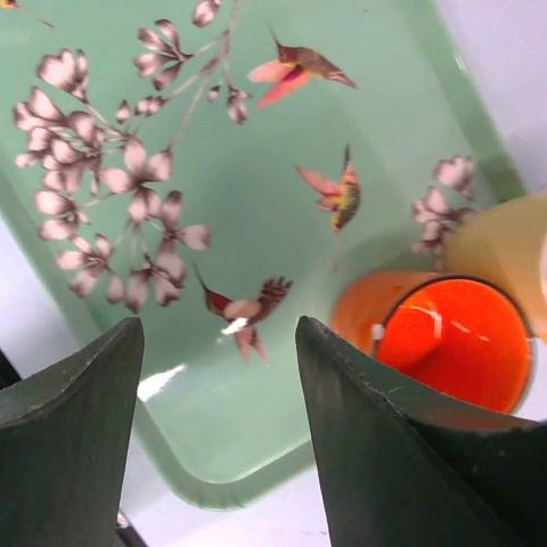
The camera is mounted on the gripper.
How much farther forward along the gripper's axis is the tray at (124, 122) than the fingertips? 18.0 cm from the fingertips.
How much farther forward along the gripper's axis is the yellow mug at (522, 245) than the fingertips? 7.1 cm from the fingertips.
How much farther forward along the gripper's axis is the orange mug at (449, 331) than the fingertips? 7.8 cm from the fingertips.
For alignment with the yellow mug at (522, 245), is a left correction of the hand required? Nope
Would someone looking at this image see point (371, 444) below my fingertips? Yep.
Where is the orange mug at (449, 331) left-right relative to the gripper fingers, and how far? 15.4 cm right.
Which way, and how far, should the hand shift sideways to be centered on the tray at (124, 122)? Looks like 6.3 cm left.
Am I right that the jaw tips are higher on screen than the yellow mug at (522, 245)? Nope.
